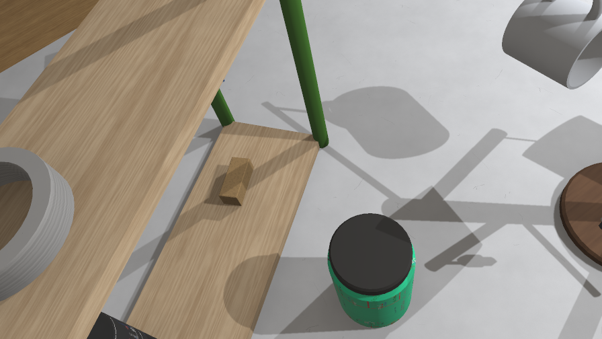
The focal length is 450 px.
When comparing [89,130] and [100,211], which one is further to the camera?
[89,130]

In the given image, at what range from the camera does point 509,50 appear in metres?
0.48

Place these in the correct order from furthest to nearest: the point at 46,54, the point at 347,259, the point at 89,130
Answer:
1. the point at 46,54
2. the point at 347,259
3. the point at 89,130

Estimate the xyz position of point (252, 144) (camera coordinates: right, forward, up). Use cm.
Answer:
(-7.0, 64.8, 3.7)

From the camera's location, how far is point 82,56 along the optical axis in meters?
0.37

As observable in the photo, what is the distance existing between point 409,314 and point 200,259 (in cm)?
26.2

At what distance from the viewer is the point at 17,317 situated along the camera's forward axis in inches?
9.97

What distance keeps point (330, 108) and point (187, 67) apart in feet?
1.19

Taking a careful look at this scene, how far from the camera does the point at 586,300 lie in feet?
1.57

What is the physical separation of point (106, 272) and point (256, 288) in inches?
11.36

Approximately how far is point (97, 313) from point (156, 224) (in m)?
0.37

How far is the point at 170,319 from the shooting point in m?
0.53

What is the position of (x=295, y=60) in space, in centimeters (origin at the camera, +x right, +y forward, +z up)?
(-0.6, 50.3, 12.3)

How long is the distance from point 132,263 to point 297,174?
25.2 cm

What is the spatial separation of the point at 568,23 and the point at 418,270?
301 mm

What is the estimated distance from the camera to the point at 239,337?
1.656 ft

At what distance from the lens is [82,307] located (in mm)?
250

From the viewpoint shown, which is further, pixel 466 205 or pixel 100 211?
pixel 466 205

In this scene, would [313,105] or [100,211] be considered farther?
[313,105]

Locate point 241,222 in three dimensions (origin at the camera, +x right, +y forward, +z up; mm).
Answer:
(-78, 582, -70)

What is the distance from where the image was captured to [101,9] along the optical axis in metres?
0.40

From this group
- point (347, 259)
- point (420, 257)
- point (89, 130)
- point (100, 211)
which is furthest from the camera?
point (420, 257)

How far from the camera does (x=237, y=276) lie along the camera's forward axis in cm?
54.4
